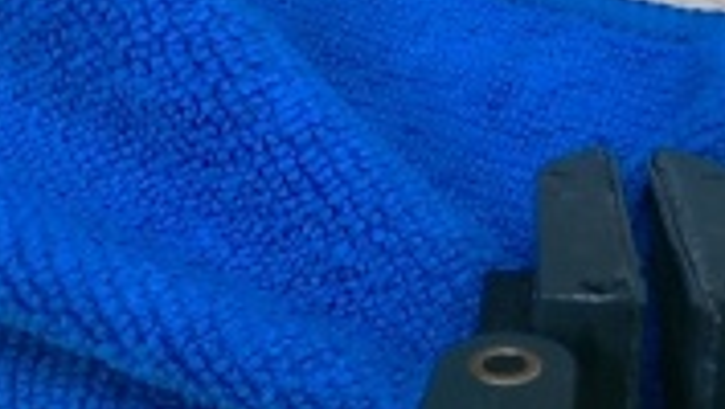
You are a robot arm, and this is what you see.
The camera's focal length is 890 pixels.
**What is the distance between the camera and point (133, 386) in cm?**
Looking through the camera, point (133, 386) is about 9.8 cm away.

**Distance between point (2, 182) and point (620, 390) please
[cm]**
The segment joining point (2, 182) and point (620, 390) has a length of 7.1 cm.

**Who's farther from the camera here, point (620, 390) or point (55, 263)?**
Of point (620, 390) and point (55, 263), the one with the larger depth is point (55, 263).

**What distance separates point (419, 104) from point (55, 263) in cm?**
Taking depth into account, point (419, 104) and point (55, 263) are 4.3 cm apart.

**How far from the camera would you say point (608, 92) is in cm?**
Relative to the camera, point (608, 92) sits at a depth of 10.3 cm.

